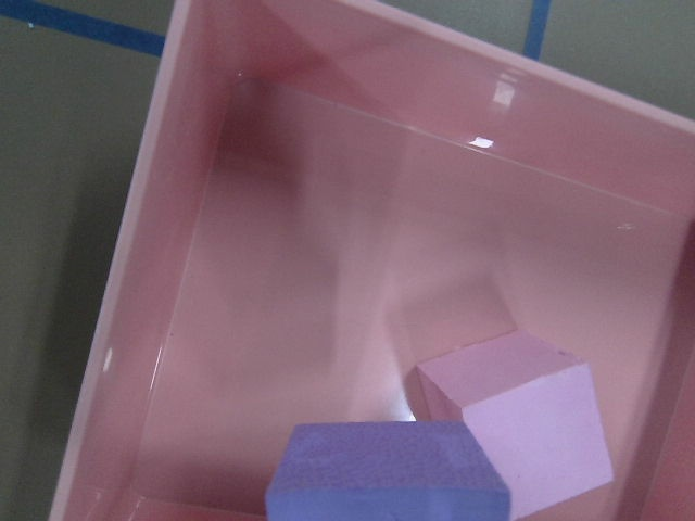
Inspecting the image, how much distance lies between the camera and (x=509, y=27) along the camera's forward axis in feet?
0.863

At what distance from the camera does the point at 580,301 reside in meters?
0.286

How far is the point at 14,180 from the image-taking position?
0.760 ft

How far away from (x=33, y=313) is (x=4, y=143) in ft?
0.260

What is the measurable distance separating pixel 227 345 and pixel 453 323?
12.0 centimetres

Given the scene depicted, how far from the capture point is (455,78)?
0.190 meters

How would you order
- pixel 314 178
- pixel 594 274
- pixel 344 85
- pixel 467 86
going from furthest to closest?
pixel 594 274, pixel 314 178, pixel 344 85, pixel 467 86

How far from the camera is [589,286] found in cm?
28.6

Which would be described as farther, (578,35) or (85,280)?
(578,35)

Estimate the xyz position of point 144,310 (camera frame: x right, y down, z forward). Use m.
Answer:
(-0.078, 0.019, 0.194)

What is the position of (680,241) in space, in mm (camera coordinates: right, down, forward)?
(194, -12, 292)

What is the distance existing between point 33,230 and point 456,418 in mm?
214

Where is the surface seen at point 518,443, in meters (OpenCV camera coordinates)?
(0.075, 0.079, 0.221)

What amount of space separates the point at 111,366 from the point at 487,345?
0.187 metres

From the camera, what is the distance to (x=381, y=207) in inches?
10.26

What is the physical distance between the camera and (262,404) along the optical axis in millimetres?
262

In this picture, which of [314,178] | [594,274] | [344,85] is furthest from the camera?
[594,274]

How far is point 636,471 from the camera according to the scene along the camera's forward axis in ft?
1.005

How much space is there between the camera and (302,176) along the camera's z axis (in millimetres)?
252

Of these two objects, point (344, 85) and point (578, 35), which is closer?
point (344, 85)

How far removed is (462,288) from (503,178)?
0.063m

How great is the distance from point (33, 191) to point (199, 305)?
0.302ft

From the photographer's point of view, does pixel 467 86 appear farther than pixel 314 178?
No
